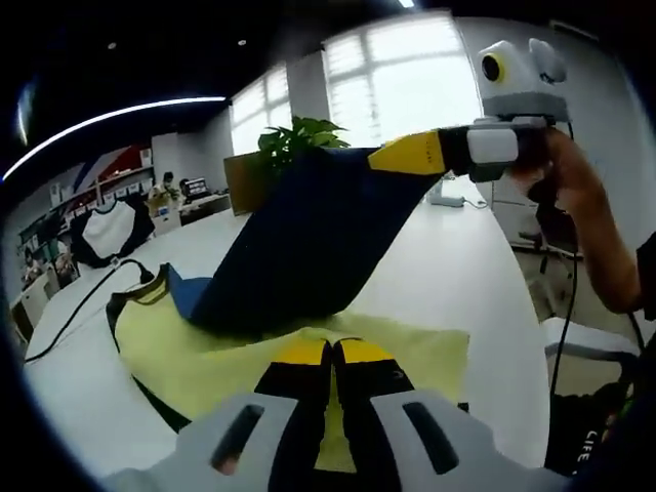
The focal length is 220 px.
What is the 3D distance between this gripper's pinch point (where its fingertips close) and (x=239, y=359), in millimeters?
85

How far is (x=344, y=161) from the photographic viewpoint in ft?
0.424

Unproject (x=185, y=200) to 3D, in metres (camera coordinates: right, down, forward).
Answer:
(-2.356, -0.673, 2.728)

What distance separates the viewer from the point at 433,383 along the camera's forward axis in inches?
4.42

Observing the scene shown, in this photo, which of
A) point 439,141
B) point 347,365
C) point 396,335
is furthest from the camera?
point 396,335

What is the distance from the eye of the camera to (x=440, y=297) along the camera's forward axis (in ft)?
0.667

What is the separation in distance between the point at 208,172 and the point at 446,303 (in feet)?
18.159

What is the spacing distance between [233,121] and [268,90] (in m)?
1.159

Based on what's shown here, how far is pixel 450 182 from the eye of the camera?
104.4cm

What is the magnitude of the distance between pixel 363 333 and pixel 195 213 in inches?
132.25

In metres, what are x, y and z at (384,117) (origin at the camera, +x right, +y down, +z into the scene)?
(0.534, -1.366, 2.011)

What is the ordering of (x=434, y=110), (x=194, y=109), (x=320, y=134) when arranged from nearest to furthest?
1. (x=320, y=134)
2. (x=434, y=110)
3. (x=194, y=109)

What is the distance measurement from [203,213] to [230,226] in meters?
2.747

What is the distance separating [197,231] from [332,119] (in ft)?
7.477

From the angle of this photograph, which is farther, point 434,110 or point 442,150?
point 434,110

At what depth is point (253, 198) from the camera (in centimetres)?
85.1

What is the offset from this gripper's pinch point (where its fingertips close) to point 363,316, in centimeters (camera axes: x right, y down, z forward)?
(2.9, 1.9, 7.1)

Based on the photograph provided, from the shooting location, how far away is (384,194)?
0.464ft

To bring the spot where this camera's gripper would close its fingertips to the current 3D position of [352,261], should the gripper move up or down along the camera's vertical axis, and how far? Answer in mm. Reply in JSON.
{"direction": "up", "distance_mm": 36}

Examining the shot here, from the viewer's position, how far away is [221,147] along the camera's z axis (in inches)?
149.22

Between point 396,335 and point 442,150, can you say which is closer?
point 442,150

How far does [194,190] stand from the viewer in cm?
266.8

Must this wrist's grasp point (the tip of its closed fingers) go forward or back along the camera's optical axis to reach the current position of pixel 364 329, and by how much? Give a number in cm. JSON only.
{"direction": "forward", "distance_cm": 5.4}

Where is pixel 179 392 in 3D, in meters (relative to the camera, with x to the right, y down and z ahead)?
(-0.123, 0.118, 0.105)

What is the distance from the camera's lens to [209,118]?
3.767m

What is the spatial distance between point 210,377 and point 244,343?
0.158 ft

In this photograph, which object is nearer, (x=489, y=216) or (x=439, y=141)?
(x=439, y=141)
